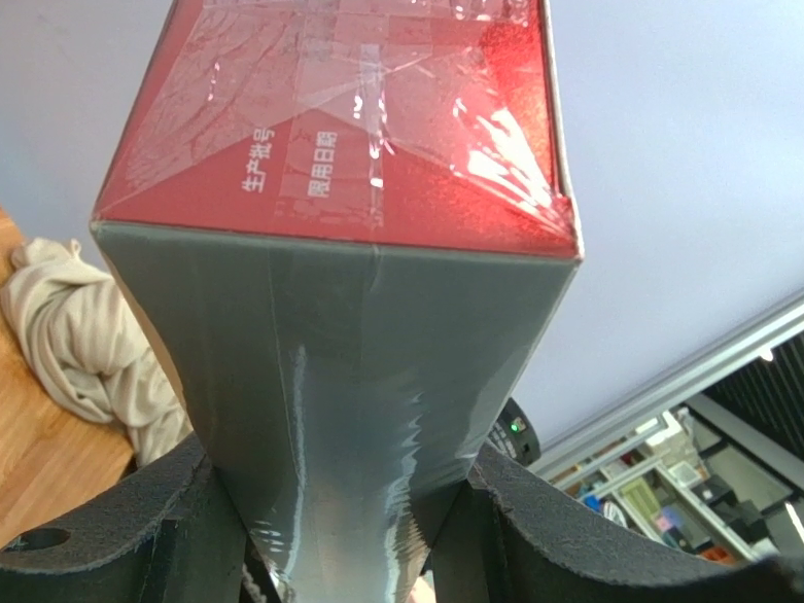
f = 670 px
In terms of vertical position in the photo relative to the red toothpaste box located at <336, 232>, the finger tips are further down.
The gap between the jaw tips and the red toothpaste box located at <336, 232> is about 9.3cm.
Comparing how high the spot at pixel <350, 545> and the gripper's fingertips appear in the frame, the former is lower.
